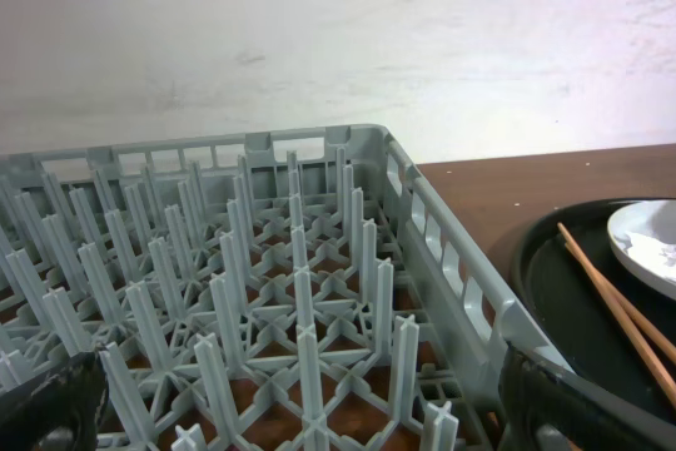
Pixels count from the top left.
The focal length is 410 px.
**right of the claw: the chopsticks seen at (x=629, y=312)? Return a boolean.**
true

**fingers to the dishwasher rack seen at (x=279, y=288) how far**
The distance from the fingertips to the dishwasher rack seen at (x=279, y=288) is 0.26 meters.

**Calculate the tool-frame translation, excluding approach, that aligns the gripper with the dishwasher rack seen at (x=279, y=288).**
To center the dishwasher rack seen at (x=279, y=288) on the tool axis, the gripper moves 0.02 meters left and 0.13 meters down.

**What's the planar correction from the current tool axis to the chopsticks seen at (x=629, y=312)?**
In the gripper frame, pointing the fingers straight at the chopsticks seen at (x=629, y=312) calls for a shift of 0.26 meters right and 0.13 meters down.

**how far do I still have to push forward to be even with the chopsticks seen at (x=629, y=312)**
The gripper's remaining advance to be level with the chopsticks seen at (x=629, y=312) is 0.19 meters.

